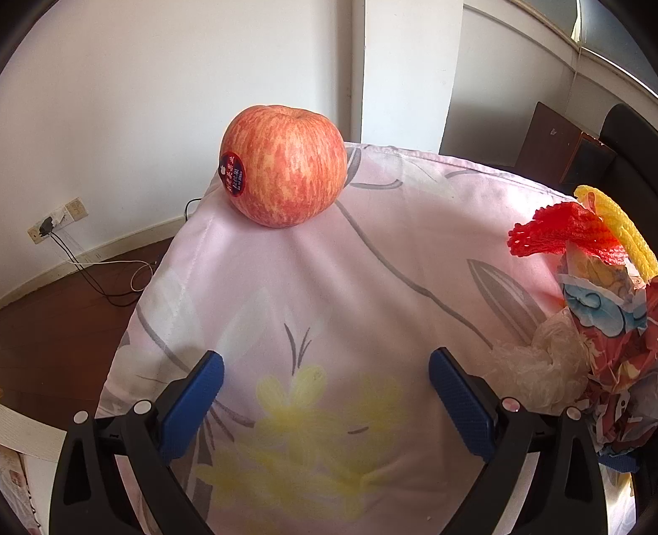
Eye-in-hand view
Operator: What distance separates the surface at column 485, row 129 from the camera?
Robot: Around 90.3 cm.
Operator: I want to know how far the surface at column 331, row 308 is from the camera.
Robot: I'd say 13.1 cm.
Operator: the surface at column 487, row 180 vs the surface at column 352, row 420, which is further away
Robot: Farther: the surface at column 487, row 180
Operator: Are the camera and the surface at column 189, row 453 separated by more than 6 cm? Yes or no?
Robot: yes
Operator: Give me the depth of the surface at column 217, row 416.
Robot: Close to 9.5 cm.
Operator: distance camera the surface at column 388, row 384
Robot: Roughly 10.6 cm from the viewpoint.
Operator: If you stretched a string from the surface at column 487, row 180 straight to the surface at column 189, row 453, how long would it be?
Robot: My estimate is 28.5 cm.
